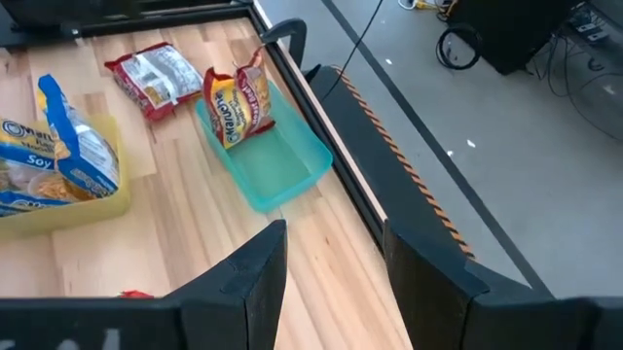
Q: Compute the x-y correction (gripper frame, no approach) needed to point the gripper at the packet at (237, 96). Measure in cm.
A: 11.1 cm to the left and 0.7 cm up
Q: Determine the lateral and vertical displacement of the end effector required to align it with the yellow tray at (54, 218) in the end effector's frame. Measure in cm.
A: 30.4 cm to the left and 11.5 cm down
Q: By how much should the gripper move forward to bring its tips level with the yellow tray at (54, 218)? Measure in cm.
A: 22.4 cm
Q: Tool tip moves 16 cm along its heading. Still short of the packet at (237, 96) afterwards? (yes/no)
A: Yes
